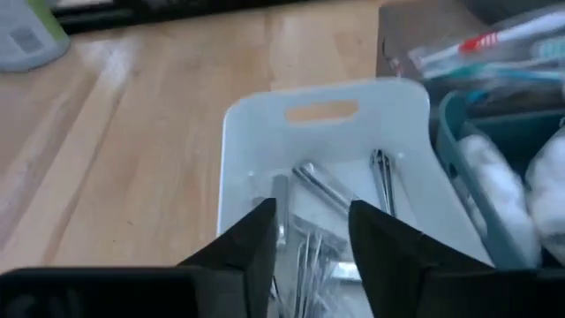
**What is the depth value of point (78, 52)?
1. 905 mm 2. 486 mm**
2

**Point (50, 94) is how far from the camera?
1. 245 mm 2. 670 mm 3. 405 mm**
3

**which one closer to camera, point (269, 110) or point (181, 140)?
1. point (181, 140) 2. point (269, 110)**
2

